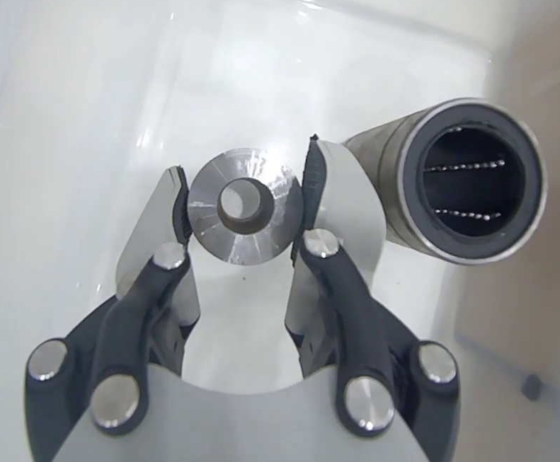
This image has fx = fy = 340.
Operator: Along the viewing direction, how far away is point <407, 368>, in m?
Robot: 0.077 m, roughly.
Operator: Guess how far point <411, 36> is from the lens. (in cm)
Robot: Roughly 16.3 cm.
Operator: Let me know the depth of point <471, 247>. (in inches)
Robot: Maybe 4.2 in.
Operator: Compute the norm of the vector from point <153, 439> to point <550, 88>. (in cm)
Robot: About 18.7 cm apart.
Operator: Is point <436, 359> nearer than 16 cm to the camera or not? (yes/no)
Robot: Yes
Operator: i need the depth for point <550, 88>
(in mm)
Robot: Close to 140 mm.
